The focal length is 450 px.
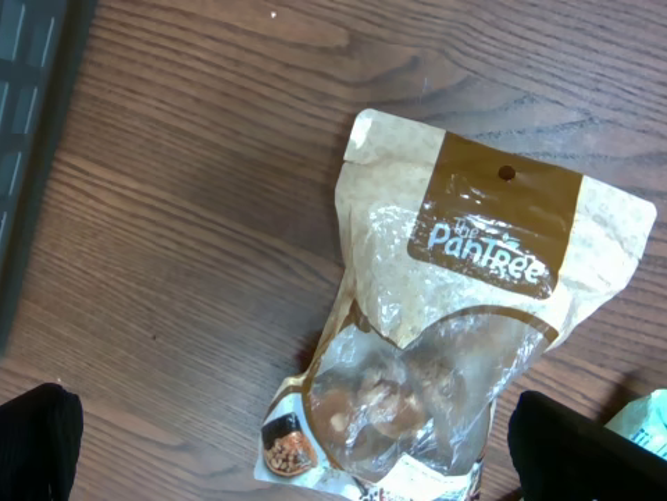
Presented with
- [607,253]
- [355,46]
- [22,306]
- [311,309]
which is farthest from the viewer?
[22,306]

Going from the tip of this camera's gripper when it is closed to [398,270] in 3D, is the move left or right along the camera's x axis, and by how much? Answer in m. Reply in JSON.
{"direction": "right", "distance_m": 0.042}

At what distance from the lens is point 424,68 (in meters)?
0.25

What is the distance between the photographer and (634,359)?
10.40 inches

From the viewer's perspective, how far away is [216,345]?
29.2 cm

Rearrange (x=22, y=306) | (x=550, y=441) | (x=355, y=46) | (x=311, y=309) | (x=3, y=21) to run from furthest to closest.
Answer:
1. (x=22, y=306)
2. (x=311, y=309)
3. (x=355, y=46)
4. (x=3, y=21)
5. (x=550, y=441)

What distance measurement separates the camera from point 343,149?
0.849 feet

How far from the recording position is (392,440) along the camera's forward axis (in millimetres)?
243

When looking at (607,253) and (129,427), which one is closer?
(607,253)

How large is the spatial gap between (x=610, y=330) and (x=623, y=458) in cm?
22.2

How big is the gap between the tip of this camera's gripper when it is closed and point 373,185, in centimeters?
15.0

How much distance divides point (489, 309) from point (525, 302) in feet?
0.05

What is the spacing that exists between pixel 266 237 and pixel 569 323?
166 millimetres

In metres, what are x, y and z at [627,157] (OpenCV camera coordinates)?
(0.150, -0.047, 0.245)

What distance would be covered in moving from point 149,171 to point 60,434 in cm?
21.4

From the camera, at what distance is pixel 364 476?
0.830ft

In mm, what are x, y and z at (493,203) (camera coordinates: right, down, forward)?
(75, -22, 220)

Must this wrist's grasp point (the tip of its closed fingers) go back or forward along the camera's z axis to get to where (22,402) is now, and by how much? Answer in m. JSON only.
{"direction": "back", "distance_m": 0.018}

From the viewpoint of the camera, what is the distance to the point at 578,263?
8.71 inches

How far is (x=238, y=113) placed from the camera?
26.1cm

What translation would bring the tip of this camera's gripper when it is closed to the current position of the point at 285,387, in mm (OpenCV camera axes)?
(-19, 46, 169)

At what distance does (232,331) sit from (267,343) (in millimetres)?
24

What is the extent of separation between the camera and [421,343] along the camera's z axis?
9.45 inches

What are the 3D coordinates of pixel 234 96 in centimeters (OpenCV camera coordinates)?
(-5.8, -9.0, 25.9)

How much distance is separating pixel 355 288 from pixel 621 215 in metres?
0.13

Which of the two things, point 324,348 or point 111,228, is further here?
point 111,228

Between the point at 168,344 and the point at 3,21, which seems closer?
the point at 3,21
